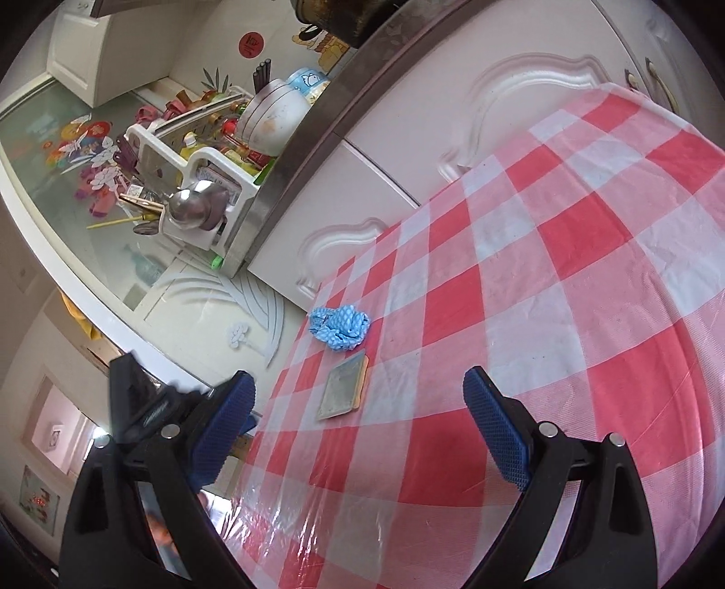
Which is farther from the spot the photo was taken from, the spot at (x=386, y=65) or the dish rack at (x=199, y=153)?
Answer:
dish rack at (x=199, y=153)
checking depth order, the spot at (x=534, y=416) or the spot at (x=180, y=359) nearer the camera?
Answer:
spot at (x=534, y=416)
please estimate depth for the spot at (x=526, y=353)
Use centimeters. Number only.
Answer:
12.6
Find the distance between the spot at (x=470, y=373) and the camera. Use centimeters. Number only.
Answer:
10.6
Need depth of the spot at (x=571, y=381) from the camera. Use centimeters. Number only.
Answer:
9.5
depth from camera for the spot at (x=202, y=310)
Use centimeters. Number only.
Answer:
60.2
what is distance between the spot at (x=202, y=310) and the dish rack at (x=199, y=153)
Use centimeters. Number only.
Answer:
37.2
